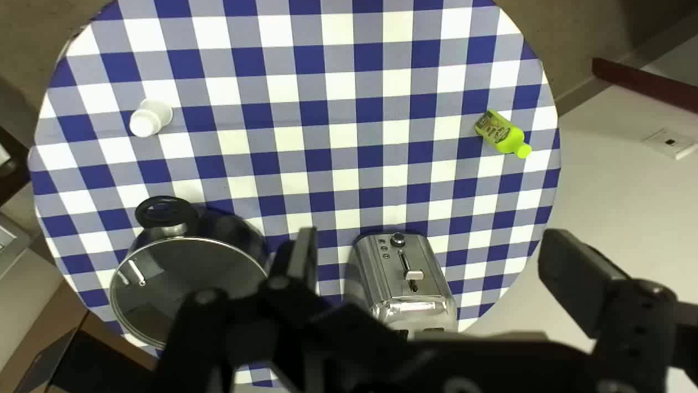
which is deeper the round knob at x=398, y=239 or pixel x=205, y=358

round knob at x=398, y=239

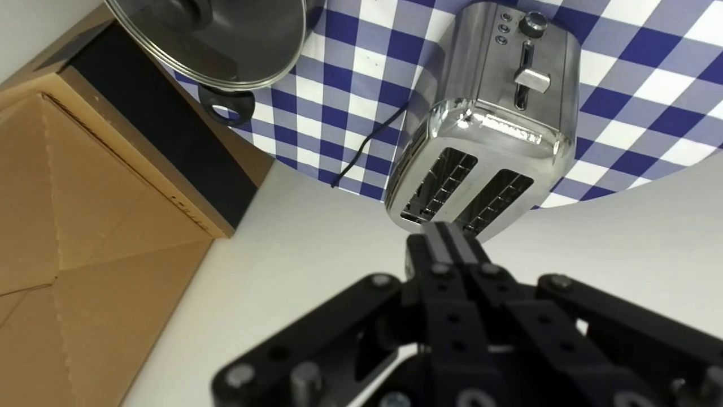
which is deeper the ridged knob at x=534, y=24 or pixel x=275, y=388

ridged knob at x=534, y=24

